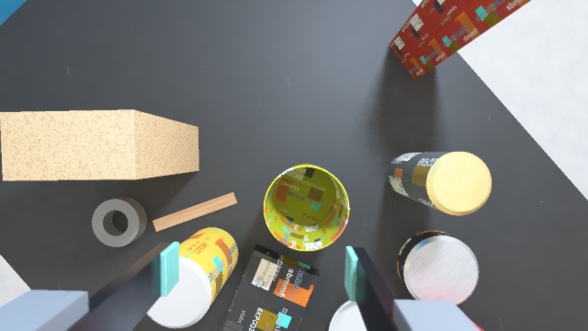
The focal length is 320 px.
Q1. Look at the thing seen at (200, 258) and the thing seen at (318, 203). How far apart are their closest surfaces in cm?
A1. 6.7

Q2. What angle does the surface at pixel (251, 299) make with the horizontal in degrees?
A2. 0

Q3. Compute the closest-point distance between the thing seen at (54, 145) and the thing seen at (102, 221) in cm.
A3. 3.3

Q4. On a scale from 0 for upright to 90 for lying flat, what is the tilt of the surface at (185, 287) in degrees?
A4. 90

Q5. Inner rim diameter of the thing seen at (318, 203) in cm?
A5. 7.7

